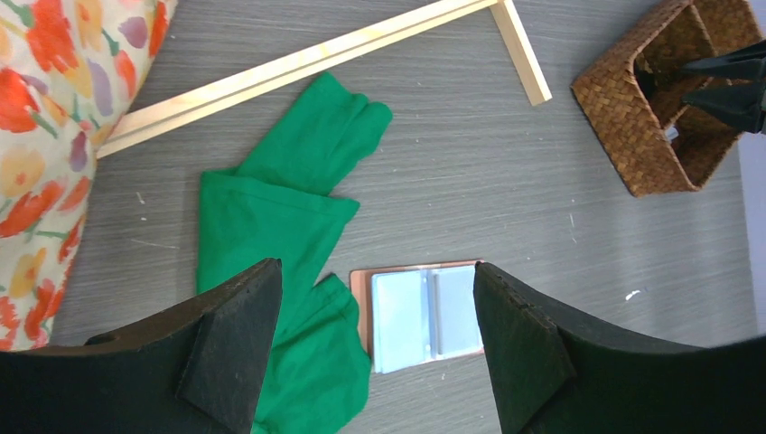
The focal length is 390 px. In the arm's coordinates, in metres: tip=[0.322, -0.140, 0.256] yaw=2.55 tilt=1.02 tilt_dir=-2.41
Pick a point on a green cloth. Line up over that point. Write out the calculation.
Green cloth: at (269, 214)
Going straight down, the gripper lands at: (293, 261)
Gap right in the picture ≈ -0.021 m
Gap up in the picture ≈ 0.039 m
Picture right, in the arm's axes = (cos(yaw), sin(yaw)) = (cos(2.55), sin(2.55)) = (-0.830, 0.558)
Picture up, in the arm's axes = (-sin(yaw), cos(yaw)) = (-0.558, -0.830)
Move = gap right * picture right + gap up * picture up = -0.021 * (-0.830, 0.558) + 0.039 * (-0.558, -0.830) = (-0.004, -0.044) m
Target = tip + move = (0.322, -0.140) + (-0.004, -0.044) = (0.318, -0.184) m
Distance to move = sqrt((-0.004)^2 + (-0.044)^2) = 0.044 m
Lined up before the move (within 0.02 m)? 0.044 >= 0.02, so no
